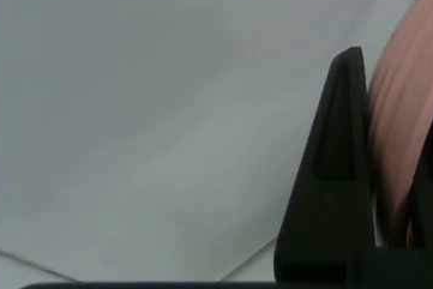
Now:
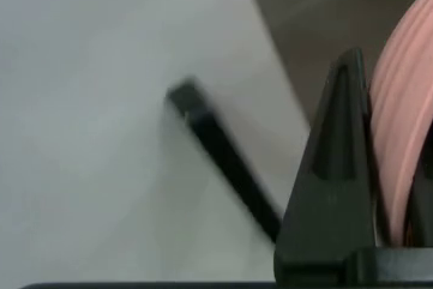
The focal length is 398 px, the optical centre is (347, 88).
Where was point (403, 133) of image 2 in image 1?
moved
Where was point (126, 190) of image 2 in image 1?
out of view
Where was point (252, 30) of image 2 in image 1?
out of view
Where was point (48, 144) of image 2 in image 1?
out of view
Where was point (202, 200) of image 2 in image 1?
out of view
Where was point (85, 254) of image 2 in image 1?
out of view
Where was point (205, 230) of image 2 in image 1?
out of view
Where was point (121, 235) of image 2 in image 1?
out of view
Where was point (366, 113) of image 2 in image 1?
on the gripper
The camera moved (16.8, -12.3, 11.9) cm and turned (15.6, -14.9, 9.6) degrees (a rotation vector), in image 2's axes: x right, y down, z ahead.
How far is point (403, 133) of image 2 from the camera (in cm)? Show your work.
Match in image 1: it moved, so can't triangulate
Depth ≈ 8.2 cm
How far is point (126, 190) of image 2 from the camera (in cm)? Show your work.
Match in image 1: out of view, so can't triangulate
Depth ≈ 16.3 cm
